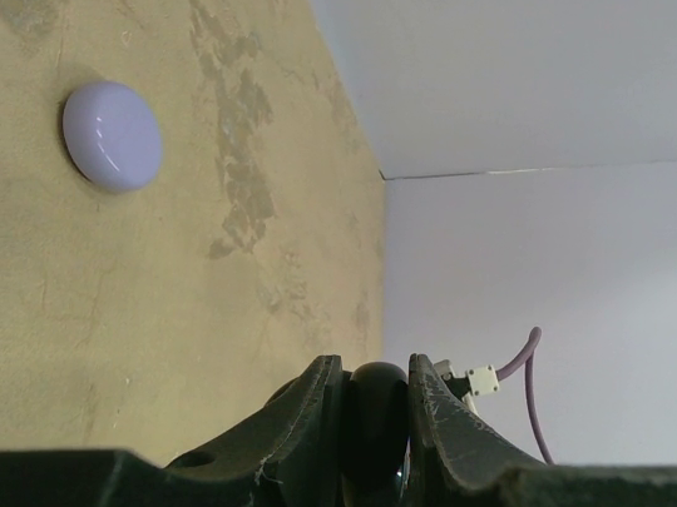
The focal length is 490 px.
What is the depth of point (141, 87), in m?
0.26
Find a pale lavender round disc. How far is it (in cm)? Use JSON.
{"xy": [110, 128], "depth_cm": 21.1}
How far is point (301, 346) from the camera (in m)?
0.49
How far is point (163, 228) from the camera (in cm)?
27.6
